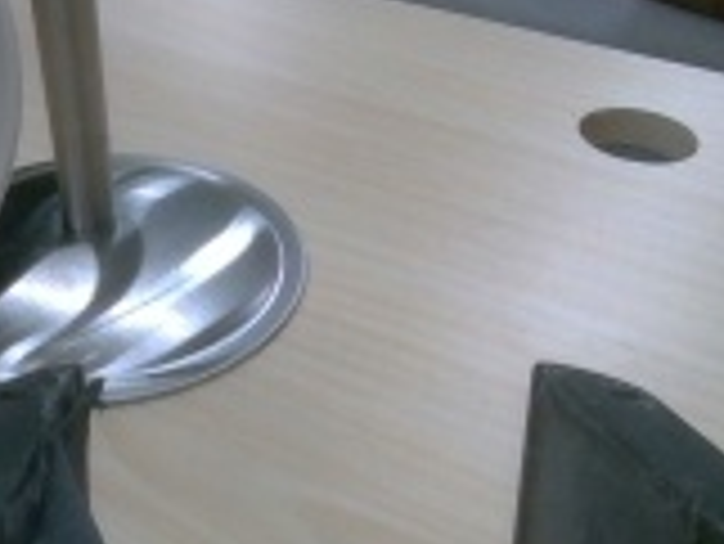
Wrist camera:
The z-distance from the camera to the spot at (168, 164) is 396 millimetres.
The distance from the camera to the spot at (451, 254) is 375 millimetres.
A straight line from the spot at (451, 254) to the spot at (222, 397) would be 114 millimetres long.
